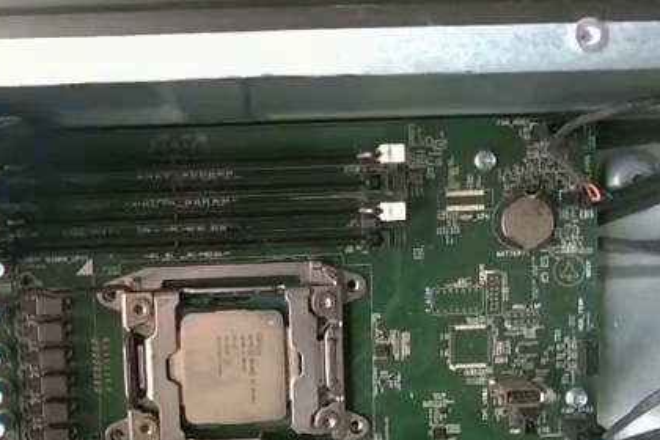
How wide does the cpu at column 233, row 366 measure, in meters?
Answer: 0.045 m
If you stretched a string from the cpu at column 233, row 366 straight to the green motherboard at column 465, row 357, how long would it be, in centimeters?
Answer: 9.3 cm
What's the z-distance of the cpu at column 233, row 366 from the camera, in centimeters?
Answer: 23.8 cm
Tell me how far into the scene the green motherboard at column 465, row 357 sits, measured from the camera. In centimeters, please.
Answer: 24.7 cm
